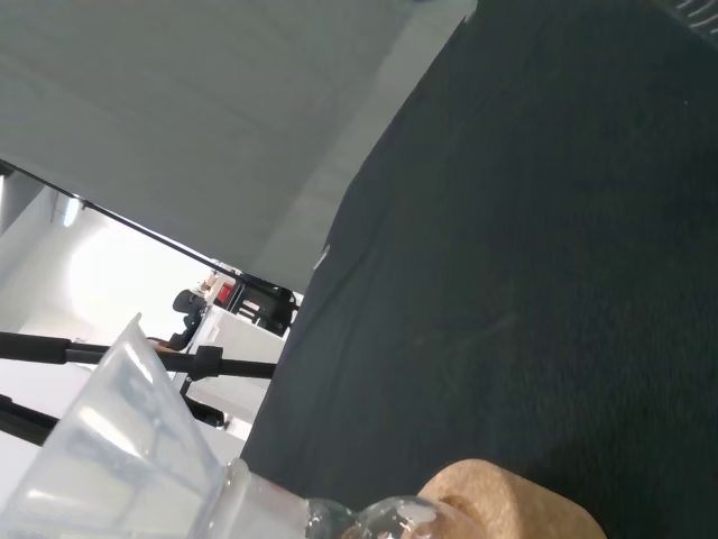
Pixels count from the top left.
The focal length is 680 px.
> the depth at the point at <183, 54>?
The picture puts the point at <183, 54> at a depth of 61.8 inches.
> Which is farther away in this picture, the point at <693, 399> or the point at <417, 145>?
Of the point at <693, 399> and the point at <417, 145>, the one sitting further away is the point at <417, 145>.
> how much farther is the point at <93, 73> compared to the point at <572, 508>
Along the optical axis, the point at <93, 73> lies beyond the point at <572, 508> by 57.7 inches.
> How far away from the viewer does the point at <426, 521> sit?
Measured from the camera, the point at <426, 521> is 6.9 inches away.
